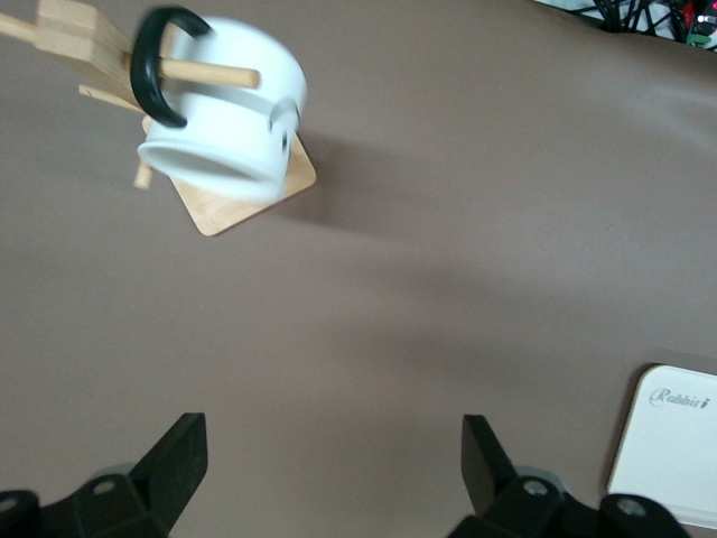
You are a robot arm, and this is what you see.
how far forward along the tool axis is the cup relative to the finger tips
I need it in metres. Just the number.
0.092

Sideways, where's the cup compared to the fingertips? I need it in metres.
left: 0.065

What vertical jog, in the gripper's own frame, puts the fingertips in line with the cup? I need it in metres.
up: 0.124

